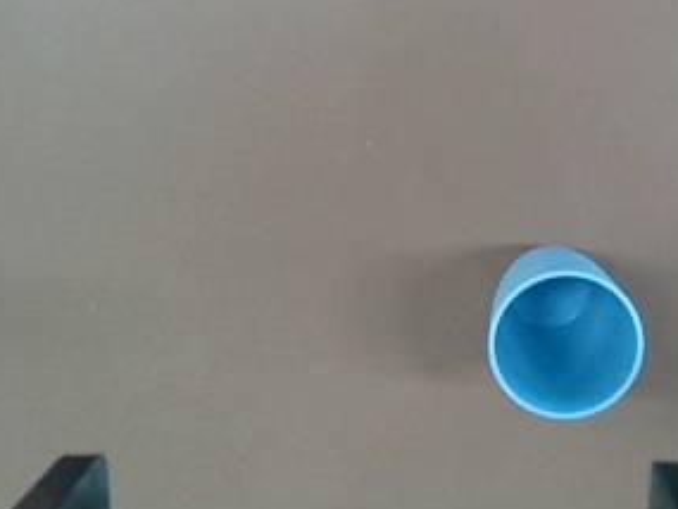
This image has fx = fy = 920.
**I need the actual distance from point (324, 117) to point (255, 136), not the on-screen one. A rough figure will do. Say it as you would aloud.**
Four centimetres

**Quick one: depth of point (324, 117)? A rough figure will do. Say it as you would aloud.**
Fifty-five centimetres

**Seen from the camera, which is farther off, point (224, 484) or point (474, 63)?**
Point (224, 484)

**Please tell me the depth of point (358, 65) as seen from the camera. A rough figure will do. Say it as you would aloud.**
Fifty-four centimetres

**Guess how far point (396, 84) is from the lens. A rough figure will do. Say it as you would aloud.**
Fifty-four centimetres

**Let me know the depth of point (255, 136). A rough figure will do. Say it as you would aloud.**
Fifty-six centimetres

